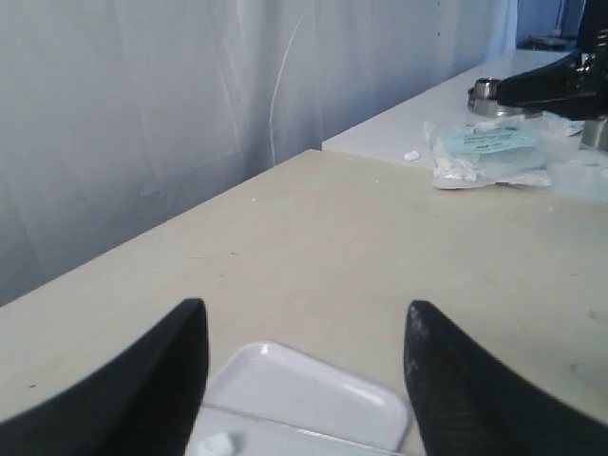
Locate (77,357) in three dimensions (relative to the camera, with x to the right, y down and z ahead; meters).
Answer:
(-0.257, 0.173, 0.538)

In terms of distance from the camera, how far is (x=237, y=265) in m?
0.689

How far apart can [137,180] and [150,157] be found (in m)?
0.050

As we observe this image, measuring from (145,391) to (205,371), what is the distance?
0.042 metres

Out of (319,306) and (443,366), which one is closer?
(443,366)

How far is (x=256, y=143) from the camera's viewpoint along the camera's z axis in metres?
1.104

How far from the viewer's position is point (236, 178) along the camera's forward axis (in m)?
1.074

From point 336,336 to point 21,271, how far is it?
536mm

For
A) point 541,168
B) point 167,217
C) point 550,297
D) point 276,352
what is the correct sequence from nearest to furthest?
point 276,352 → point 550,297 → point 541,168 → point 167,217

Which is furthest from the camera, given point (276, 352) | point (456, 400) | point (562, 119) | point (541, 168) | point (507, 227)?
point (562, 119)

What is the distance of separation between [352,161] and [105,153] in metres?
0.502

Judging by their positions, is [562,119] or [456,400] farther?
[562,119]

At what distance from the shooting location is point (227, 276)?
665 mm

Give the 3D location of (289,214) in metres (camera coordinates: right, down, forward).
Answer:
(-0.024, 0.014, 0.827)

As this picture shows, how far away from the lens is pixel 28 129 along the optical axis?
0.710 m

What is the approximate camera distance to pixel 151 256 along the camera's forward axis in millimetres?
727

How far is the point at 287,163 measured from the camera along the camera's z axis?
3.439ft

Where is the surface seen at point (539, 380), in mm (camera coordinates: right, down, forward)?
(235, 173, 469)

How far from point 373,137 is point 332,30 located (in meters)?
0.316

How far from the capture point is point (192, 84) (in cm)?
91.6

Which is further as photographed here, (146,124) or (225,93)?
(225,93)

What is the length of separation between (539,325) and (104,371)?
561 mm

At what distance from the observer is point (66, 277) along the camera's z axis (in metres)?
0.688
